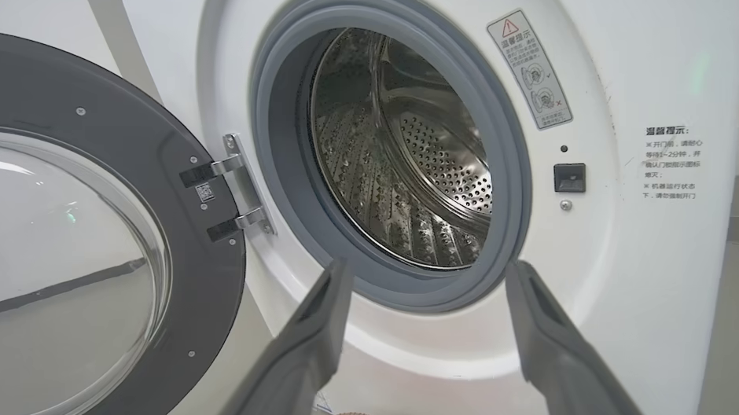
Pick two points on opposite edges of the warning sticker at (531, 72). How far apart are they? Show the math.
Physical span ~ 8.0 cm
Edge pixels: (504, 17), (558, 124)
Apparent span = sqrt((558 - 504)**2 + (124 - 17)**2) = 120 px
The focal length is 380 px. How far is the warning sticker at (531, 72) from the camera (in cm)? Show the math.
Depth = focal length * physical span / apparent span = 380 * 8.0 / 120 = 25.3 cm
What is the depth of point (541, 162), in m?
0.281
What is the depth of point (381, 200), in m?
0.661
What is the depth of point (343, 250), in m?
0.472
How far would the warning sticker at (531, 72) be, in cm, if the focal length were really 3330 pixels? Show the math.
Depth = focal length * physical span / apparent span = 3330 * 8.0 / 120 = 222.0 cm
